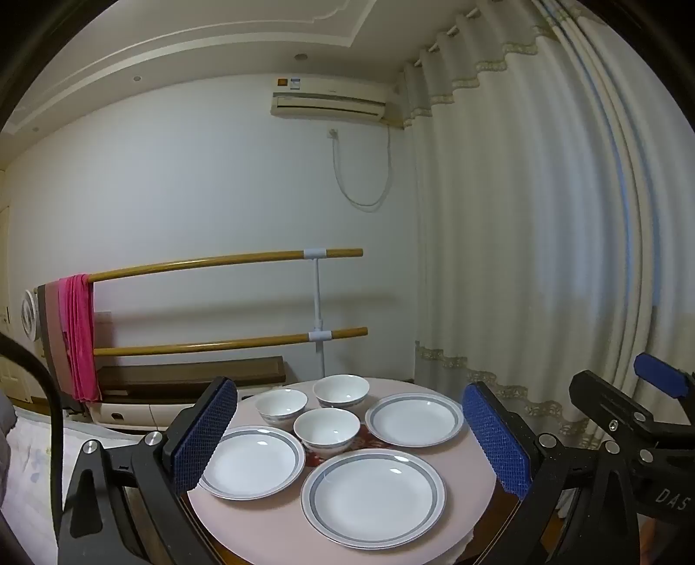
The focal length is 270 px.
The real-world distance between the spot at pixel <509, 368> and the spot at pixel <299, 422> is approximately 44 inches.
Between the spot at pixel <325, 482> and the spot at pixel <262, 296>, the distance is 57 inches.
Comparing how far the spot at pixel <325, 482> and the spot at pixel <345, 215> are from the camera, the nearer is the spot at pixel <325, 482>.
